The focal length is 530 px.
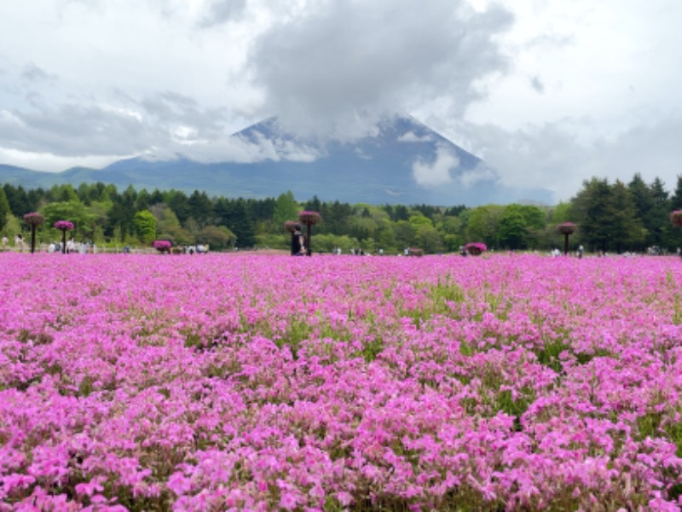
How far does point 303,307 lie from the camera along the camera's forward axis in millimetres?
8578

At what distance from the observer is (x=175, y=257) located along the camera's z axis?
23219mm

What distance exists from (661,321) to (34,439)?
24.7 feet

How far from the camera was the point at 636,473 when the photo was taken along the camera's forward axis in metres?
3.46

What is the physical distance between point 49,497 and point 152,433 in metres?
1.02

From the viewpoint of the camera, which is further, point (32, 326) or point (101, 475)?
point (32, 326)

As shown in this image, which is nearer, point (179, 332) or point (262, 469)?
point (262, 469)

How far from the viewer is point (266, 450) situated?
3699 mm

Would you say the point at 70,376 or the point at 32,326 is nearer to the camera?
the point at 70,376

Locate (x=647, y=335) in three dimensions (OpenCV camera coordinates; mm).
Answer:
(3867, 1006, 6641)

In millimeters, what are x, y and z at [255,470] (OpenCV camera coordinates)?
(-555, 1388, 3408)

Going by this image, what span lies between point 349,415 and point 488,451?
1.17 metres

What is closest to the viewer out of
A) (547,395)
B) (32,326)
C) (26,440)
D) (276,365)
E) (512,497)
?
(512,497)

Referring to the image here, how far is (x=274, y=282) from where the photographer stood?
11609mm

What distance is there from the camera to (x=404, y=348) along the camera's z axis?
6.40 metres

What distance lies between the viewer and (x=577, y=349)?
6.39 metres

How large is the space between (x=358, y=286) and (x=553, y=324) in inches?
192

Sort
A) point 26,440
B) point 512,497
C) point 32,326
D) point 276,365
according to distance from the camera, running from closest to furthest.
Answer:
point 512,497 → point 26,440 → point 276,365 → point 32,326

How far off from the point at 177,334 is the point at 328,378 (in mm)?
2668

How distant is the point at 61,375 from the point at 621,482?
5.63 meters

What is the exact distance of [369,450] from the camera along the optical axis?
12.3ft

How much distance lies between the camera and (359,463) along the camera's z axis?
3.62 meters

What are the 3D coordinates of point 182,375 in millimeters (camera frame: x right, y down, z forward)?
(-1690, 1280, 5625)
